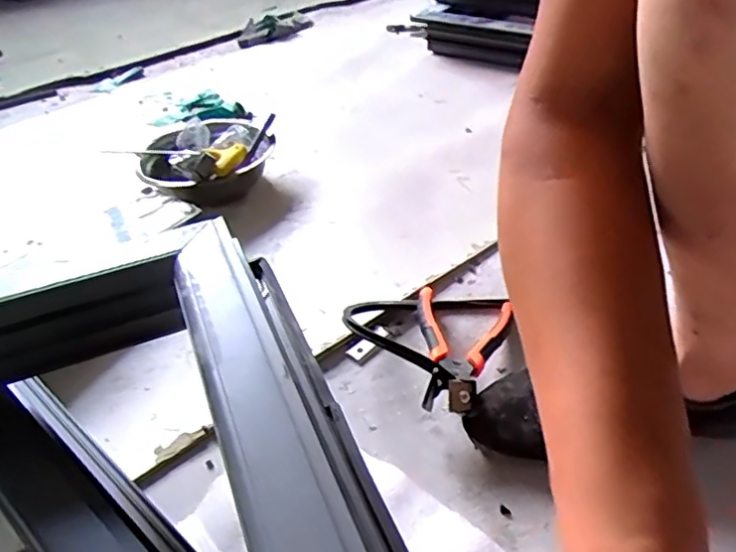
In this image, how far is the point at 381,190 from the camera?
32.17 inches

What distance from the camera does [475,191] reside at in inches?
31.45

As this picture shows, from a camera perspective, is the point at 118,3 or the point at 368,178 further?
the point at 118,3

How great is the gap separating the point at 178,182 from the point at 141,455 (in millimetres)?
368

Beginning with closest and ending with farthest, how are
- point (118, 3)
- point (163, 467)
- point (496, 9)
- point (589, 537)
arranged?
point (589, 537)
point (163, 467)
point (496, 9)
point (118, 3)

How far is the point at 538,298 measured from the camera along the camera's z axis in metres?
0.277

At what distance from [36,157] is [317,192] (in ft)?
1.699

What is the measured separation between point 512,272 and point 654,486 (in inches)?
4.26

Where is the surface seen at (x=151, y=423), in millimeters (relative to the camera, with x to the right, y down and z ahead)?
(-189, 129, 533)

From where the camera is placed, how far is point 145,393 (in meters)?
0.557

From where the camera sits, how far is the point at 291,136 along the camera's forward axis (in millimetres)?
865

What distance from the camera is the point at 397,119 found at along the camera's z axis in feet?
3.216

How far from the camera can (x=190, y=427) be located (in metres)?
0.523

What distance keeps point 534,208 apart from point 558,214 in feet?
0.038

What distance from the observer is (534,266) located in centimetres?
28.3

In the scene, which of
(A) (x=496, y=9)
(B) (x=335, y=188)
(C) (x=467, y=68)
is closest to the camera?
(B) (x=335, y=188)

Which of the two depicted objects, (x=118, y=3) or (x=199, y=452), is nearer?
(x=199, y=452)

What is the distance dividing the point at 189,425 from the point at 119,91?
2.869 feet

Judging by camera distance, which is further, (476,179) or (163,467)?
(476,179)

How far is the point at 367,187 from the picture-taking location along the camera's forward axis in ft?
2.694

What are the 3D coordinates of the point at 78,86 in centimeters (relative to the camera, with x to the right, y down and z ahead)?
(-54.3, -35.5, 114.6)

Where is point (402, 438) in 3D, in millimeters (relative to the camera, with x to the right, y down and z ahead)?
(29, 136, 509)

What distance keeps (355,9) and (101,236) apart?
3.147ft
